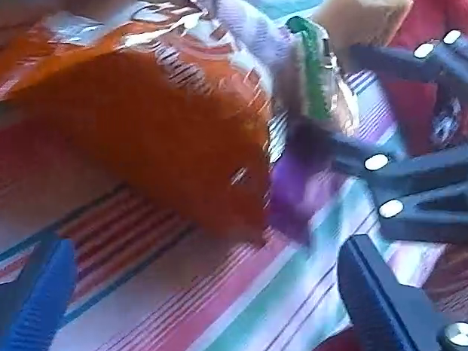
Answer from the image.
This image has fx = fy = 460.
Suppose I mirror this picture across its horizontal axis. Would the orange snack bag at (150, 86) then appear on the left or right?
left
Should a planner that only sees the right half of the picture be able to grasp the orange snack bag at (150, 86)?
no
